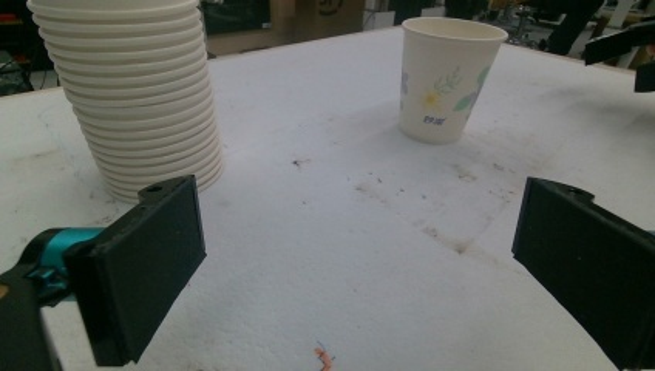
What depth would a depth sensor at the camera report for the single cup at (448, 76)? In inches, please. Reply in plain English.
The picture puts the single cup at (448, 76) at a depth of 9.0 inches.
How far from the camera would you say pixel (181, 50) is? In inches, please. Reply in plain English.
The camera is separated from pixel (181, 50) by 6.3 inches.
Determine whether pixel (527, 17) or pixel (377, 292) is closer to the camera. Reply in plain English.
Of pixel (527, 17) and pixel (377, 292), the shallower in depth is pixel (377, 292).
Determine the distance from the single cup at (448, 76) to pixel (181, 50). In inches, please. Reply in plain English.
distance from the single cup at (448, 76) to pixel (181, 50) is roughly 6.7 inches
